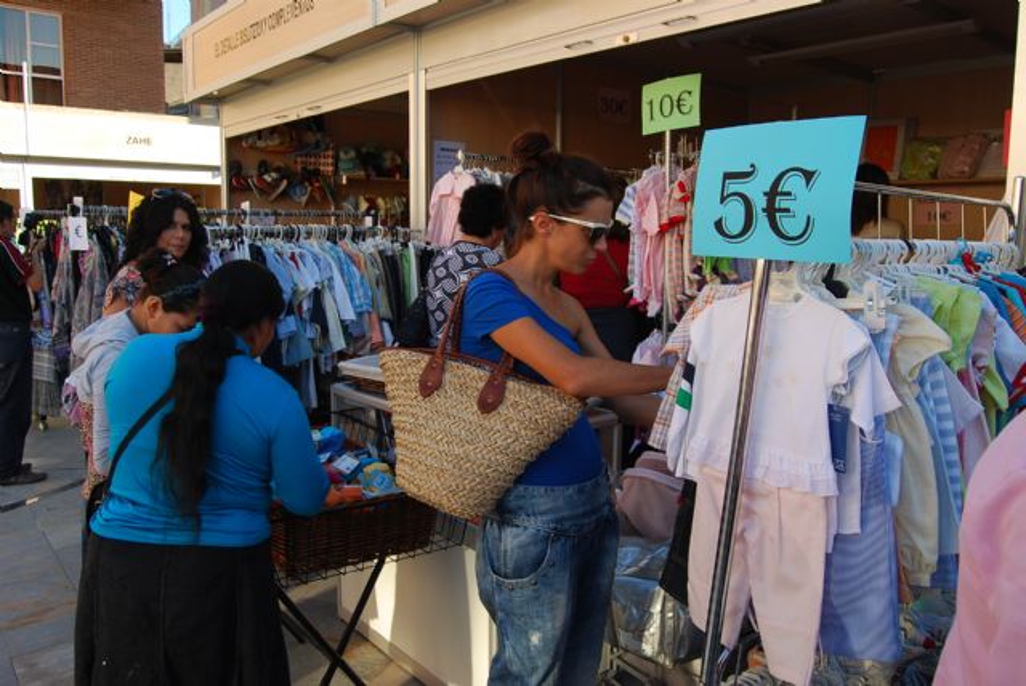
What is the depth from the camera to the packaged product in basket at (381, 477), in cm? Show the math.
Edge pixels: (372, 461), (385, 495)
True size across the line of sight ≈ 11.5 cm
Size in pixels = √((385 - 372)² + (495 - 461)²) = 36 px
Focal length ≈ 810 px
Distance from the camera = focal length × true size / size in pixels = 810 × 11.5 / 36 = 258.8 cm
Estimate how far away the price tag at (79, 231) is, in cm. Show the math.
Edge pixels: (76, 216), (79, 251)
True size across the line of sight ≈ 25.3 cm
Size in pixels = √((79 - 76)² + (251 - 216)²) = 35 px
Distance from the camera = focal length × true size / size in pixels = 810 × 25.3 / 35 = 585.5 cm
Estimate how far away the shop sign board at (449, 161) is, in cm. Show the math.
Edge pixels: (434, 140), (434, 182)
True size across the line of sight ≈ 33.6 cm
Size in pixels = 182 - 140 = 42 px
Distance from the camera = focal length × true size / size in pixels = 810 × 33.6 / 42 = 648.0 cm
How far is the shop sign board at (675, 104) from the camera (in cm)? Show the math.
Edge pixels: (671, 77), (671, 131)
True size across the line of sight ≈ 22.9 cm
Size in pixels = 131 - 77 = 54 px
Distance from the camera = focal length × true size / size in pixels = 810 × 22.9 / 54 = 343.5 cm
